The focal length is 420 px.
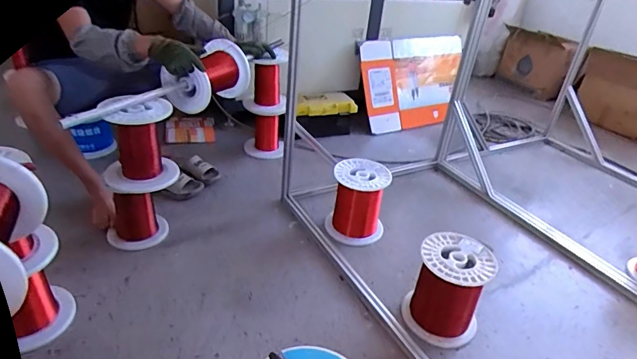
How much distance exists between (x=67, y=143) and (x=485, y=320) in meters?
1.396

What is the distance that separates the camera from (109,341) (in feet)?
3.533

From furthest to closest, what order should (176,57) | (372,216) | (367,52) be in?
(367,52)
(372,216)
(176,57)

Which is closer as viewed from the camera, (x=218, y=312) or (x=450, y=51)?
(x=218, y=312)

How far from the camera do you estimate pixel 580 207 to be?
71.33 inches

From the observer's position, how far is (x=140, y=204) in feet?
4.548

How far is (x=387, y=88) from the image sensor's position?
2.236 m

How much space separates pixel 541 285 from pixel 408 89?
50.37 inches

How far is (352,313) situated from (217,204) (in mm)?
646

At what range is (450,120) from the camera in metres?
1.958

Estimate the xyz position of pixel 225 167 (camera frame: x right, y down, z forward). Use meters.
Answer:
(-0.424, -0.053, 1.911)

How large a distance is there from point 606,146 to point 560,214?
2.699 feet

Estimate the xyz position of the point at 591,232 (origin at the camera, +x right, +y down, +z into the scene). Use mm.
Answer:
(1073, 209, 1653)

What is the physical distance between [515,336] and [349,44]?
1.514 metres

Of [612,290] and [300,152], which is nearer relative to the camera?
[612,290]

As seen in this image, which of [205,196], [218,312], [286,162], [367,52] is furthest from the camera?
[367,52]

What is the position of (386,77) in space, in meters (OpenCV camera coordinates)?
(0.356, -0.535, 2.219)

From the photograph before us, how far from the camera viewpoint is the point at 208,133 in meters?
2.144

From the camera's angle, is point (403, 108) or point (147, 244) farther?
point (403, 108)

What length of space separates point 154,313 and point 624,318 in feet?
4.561

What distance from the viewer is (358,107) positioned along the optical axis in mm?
2133

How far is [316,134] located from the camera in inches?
84.21

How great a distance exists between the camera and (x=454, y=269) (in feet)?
3.503
